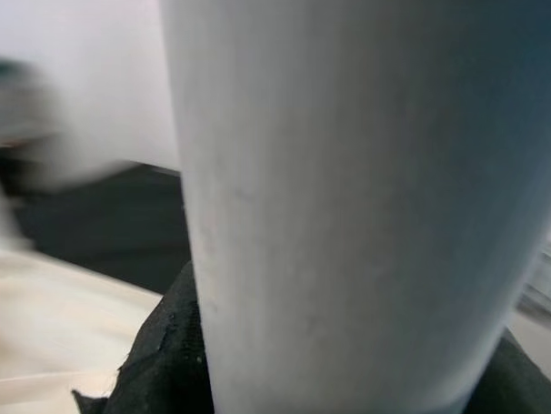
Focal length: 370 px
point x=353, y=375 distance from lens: 0.062 metres
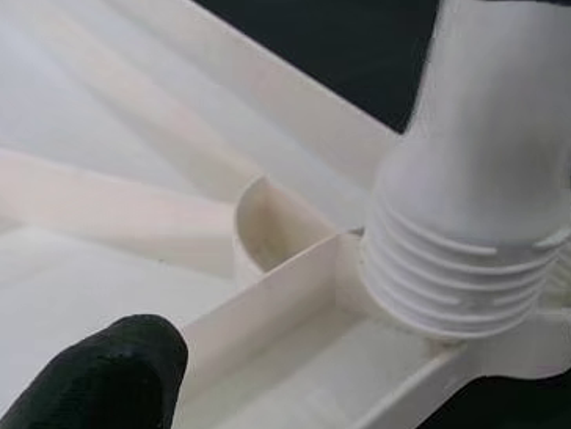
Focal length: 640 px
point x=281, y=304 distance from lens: 0.208 metres
